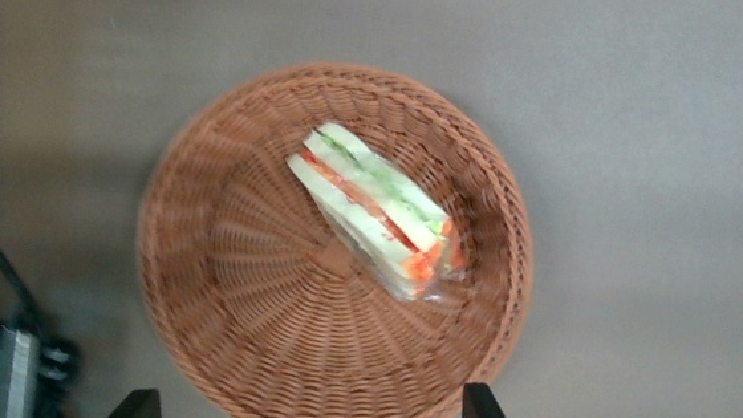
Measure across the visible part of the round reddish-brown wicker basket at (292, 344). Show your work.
Actual span ≈ 29.1 cm
Edge pixels: (196, 385), (475, 125)
Span in pixels = √((475 − 196)² + (385 − 125)²) = 381 px
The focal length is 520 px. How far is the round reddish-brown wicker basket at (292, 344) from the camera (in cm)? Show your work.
Depth = focal length × actual span / span in pixels = 520 × 29.1 / 381 = 39.7 cm
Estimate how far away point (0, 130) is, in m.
0.431
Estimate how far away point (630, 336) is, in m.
0.435
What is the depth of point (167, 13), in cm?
40.9
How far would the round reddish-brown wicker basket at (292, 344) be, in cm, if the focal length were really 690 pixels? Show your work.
Depth = focal length × actual span / span in pixels = 690 × 29.1 / 381 = 52.7 cm
